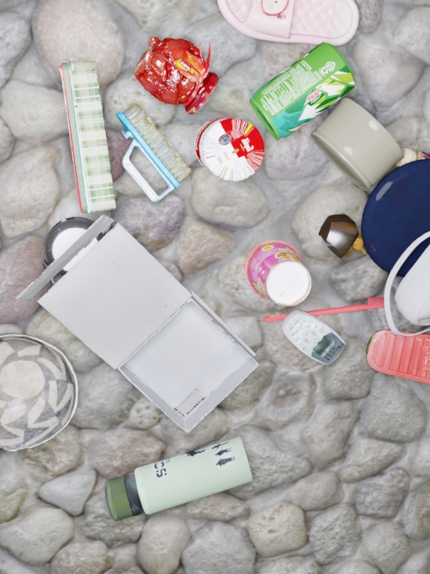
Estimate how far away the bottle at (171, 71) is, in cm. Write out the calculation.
Opposite edges: (143, 55), (213, 89)
Physical size across the view: about 11.2 cm
Size in pixels = sqrt((213 - 143)^2 + (89 - 55)^2) = 78 px
Focal length: about 770 px
Depth = focal length * physical size / size in pixels = 770 * 11.2 / 78 = 110.6 cm
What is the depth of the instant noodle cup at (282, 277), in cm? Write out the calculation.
Opposite edges: (245, 273), (310, 273)
Physical size across the view: about 10.0 cm
Size in pixels = 310 - 245 = 65 px
Depth = focal length * physical size / size in pixels = 770 * 10.0 / 65 = 118.5 cm
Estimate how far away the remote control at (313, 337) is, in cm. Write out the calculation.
Opposite edges: (285, 318), (339, 356)
Physical size across the view: about 10.8 cm
Size in pixels = sqrt((339 - 285)^2 + (356 - 318)^2) = 66 px
Depth = focal length * physical size / size in pixels = 770 * 10.8 / 66 = 126.0 cm
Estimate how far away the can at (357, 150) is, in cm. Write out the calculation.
Opposite edges: (329, 114), (387, 173)
Physical size across the view: about 12.5 cm
Size in pixels = sqrt((387 - 329)^2 + (173 - 114)^2) = 83 px
Depth = focal length * physical size / size in pixels = 770 * 12.5 / 83 = 116.0 cm
